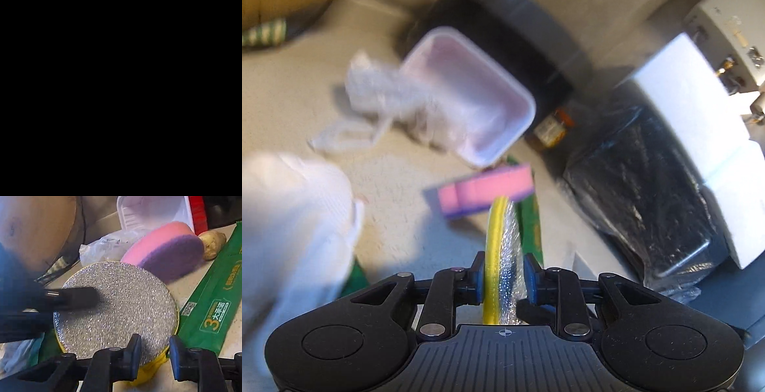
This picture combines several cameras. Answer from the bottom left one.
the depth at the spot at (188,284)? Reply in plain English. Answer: Roughly 238 mm.
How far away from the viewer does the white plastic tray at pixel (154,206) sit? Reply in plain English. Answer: The depth is 361 mm.
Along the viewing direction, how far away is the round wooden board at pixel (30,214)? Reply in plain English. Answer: It's 484 mm away.
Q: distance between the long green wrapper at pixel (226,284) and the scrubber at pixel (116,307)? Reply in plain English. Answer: They're about 103 mm apart.
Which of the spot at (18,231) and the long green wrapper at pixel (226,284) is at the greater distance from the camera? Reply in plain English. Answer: That would be the spot at (18,231).
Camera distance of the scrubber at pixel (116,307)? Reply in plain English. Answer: Close to 163 mm.
